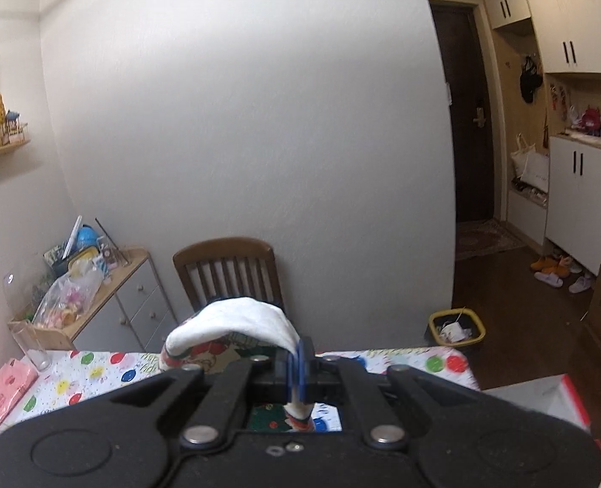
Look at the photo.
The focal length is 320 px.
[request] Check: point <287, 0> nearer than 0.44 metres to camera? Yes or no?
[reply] no
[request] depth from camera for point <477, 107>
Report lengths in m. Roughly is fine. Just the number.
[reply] 2.4
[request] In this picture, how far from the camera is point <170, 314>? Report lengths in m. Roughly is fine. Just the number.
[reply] 1.4
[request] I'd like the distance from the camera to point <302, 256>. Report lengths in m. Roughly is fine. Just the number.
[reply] 1.3
